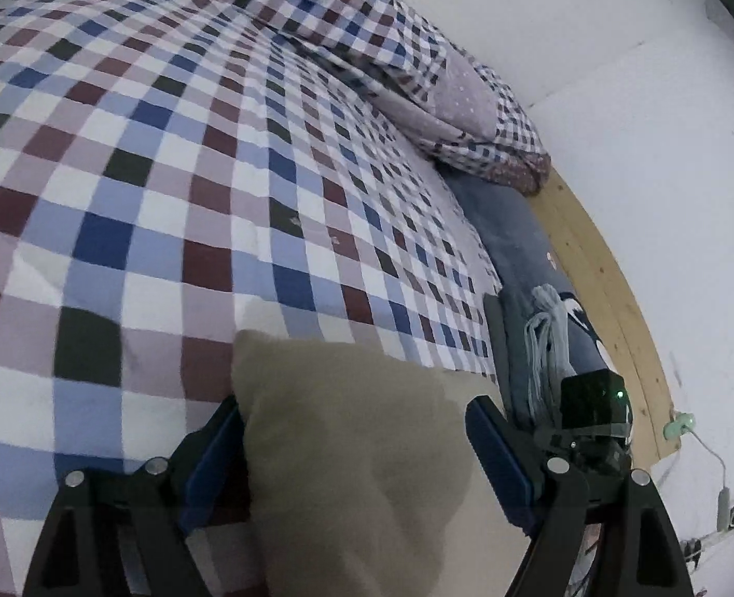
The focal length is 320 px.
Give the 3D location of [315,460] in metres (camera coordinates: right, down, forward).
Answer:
(-0.016, 0.050, 0.090)

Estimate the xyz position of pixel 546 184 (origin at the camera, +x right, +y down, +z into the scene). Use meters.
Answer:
(0.706, -0.455, 1.061)

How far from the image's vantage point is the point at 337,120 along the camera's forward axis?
0.360m

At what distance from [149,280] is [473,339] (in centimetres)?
38.1

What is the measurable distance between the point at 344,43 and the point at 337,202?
15.98 inches

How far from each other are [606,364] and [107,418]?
0.896m

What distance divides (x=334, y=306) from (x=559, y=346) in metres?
0.354

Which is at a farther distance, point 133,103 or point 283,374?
point 133,103

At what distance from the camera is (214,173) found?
159 millimetres

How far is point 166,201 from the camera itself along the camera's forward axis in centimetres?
12.6

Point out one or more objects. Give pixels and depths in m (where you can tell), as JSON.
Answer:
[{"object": "pale wooden board", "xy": [607, 287], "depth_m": 0.872}, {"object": "white wall", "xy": [622, 33]}, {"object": "checked sheet", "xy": [166, 173], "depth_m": 0.132}]

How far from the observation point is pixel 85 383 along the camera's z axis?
6.8 centimetres

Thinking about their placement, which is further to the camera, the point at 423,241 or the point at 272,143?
the point at 423,241

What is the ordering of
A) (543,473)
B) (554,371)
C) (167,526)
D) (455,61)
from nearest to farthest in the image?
(167,526)
(543,473)
(554,371)
(455,61)

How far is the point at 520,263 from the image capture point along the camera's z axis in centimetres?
80.4

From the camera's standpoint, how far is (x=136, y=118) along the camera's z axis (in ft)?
0.417

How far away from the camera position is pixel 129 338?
88 millimetres

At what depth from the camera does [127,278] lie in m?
0.097
